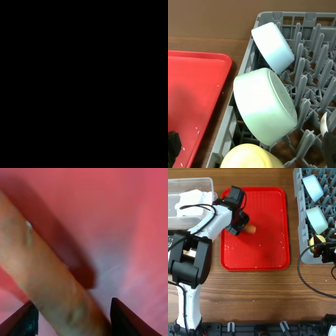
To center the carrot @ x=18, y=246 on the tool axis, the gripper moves 0.023 meters to the left and 0.046 meters up.
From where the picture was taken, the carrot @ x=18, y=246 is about 0.064 meters away.
